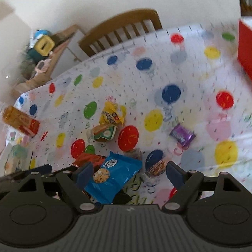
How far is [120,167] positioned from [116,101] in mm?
176

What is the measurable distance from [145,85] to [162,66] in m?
0.066

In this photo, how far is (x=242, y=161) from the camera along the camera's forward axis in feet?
0.522

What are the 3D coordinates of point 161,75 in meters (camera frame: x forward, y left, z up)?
(0.304, -0.080, 0.114)

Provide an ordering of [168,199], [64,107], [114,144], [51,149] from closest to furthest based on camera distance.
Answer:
[168,199], [114,144], [51,149], [64,107]

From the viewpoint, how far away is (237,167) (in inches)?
6.31

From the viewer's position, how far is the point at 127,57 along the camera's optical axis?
1.291 feet

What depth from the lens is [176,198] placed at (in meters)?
0.060

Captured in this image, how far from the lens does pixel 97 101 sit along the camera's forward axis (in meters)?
0.362

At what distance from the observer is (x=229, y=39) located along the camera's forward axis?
25.9 cm

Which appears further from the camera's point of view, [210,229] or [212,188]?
[212,188]

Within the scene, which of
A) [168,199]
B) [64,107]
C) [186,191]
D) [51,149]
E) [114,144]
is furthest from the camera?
[64,107]

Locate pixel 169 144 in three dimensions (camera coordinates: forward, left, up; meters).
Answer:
(0.230, -0.071, -0.030)

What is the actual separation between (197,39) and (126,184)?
0.391 metres

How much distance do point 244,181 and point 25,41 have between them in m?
1.357

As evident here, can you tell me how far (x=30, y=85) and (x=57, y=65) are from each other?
178 mm

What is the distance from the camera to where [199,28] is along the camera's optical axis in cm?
32.3

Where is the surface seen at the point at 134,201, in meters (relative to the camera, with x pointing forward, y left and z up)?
(0.213, -0.014, -0.123)

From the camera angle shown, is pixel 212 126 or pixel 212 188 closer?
pixel 212 188

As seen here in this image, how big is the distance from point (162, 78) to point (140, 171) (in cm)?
20.1

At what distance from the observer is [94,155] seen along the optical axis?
253 millimetres

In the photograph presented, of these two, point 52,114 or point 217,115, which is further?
point 52,114

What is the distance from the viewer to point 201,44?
294mm
